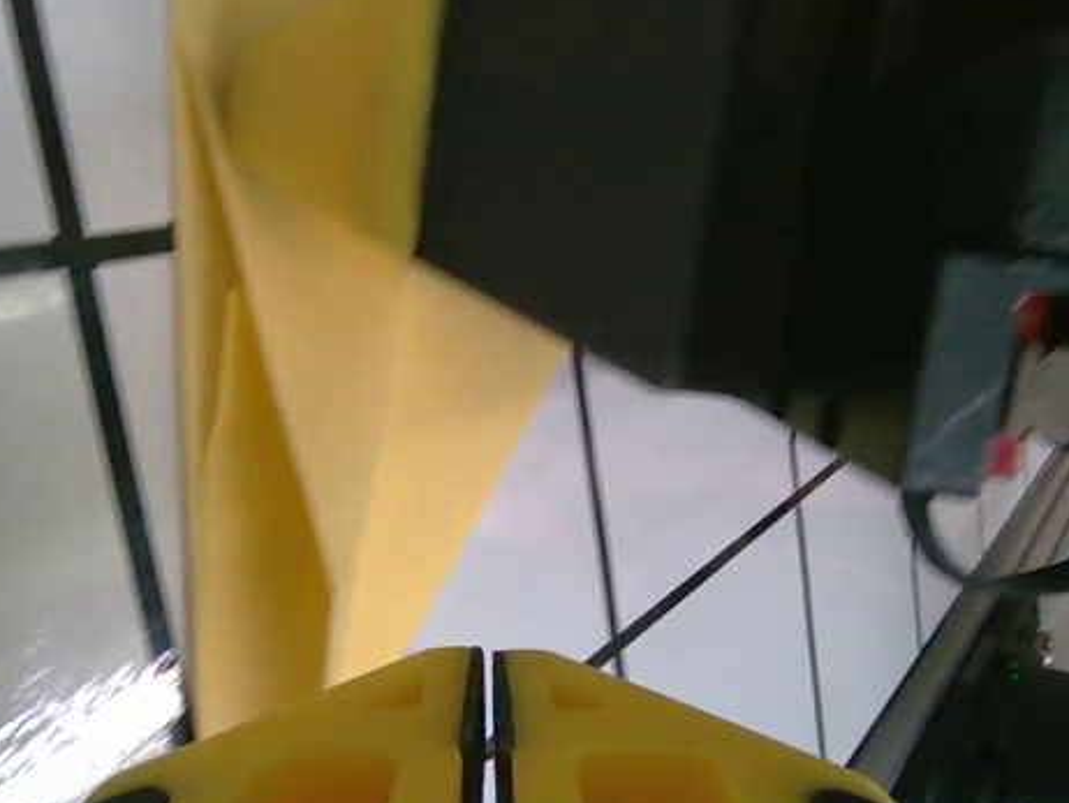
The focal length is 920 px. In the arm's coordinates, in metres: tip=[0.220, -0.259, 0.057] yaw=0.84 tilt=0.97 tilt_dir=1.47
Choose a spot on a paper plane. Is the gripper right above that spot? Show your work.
Paper plane: pixel (320, 399)
Going straight down, the gripper lands at: (211, 615)
Offset right in the picture: about 0.019 m
Offset up in the picture: about 0.030 m
Picture right, in the arm's axes = (cos(yaw), sin(yaw)) = (cos(0.84), sin(0.84)) = (0.667, 0.745)
Picture up, in the arm's axes = (-sin(yaw), cos(yaw)) = (-0.745, 0.667)
Move = offset right * picture right + offset up * picture up = 0.019 * (0.667, 0.745) + 0.030 * (-0.745, 0.667) = (-0.010, 0.034) m
Target = tip + move = (0.220, -0.259) + (-0.010, 0.034) = (0.210, -0.225) m
Distance to move = sqrt((-0.010)^2 + 0.034^2) = 0.035 m
Lined up (within 0.02 m)? 0.035 >= 0.02, so no
